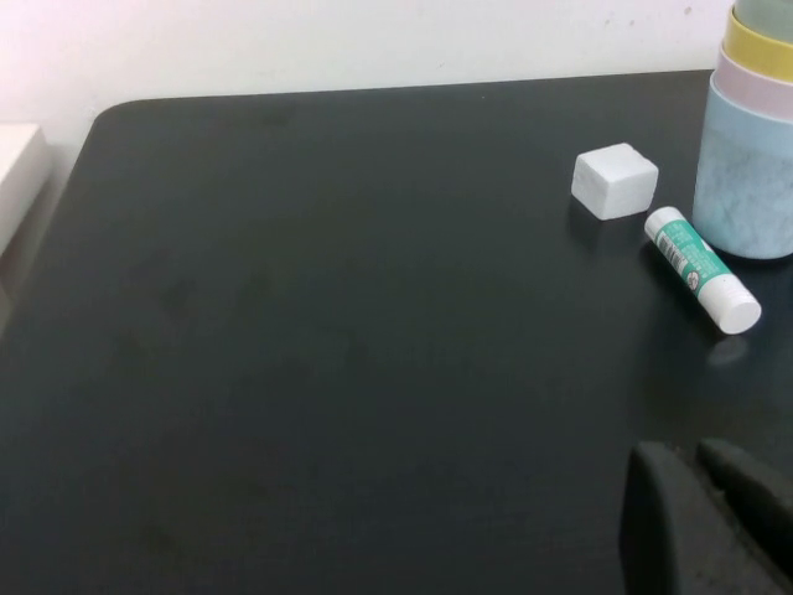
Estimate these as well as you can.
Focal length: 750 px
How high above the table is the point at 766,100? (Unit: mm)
Around 92 mm
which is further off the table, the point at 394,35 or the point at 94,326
The point at 394,35
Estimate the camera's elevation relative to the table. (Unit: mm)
Around 246 mm
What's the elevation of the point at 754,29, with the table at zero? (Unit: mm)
Around 122 mm
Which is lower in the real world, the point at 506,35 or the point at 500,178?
The point at 500,178
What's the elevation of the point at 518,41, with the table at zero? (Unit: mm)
Around 26 mm
